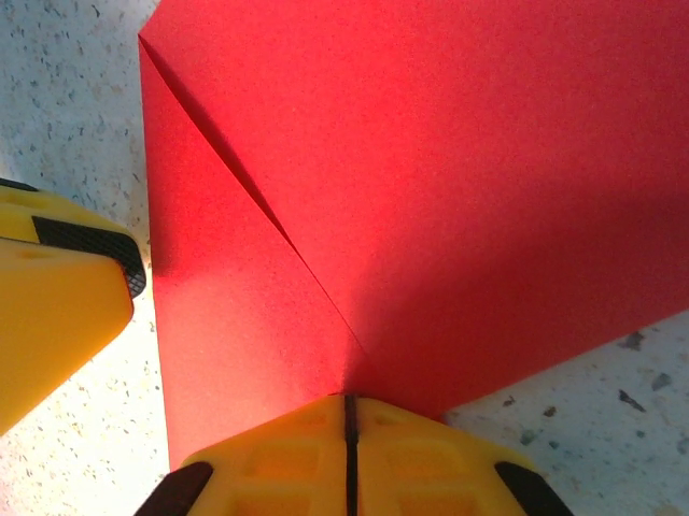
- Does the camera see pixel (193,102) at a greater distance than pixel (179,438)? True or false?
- false
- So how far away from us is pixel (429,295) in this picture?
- 76mm
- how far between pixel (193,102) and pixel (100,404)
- 124mm
